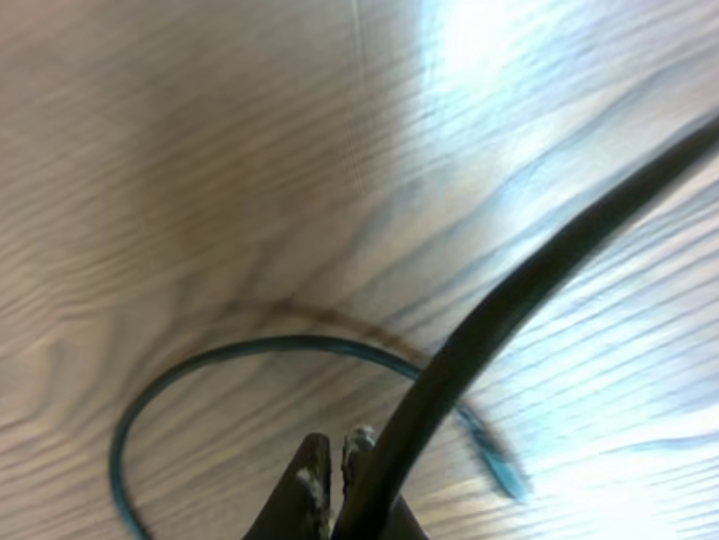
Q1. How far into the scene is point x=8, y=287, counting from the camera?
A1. 0.192 metres

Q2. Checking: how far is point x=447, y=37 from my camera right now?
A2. 0.157 metres

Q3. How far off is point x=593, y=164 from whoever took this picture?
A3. 0.167 metres

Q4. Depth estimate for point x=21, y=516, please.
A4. 0.231 metres

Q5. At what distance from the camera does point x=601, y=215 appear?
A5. 0.172 metres

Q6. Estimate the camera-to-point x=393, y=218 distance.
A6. 0.176 metres

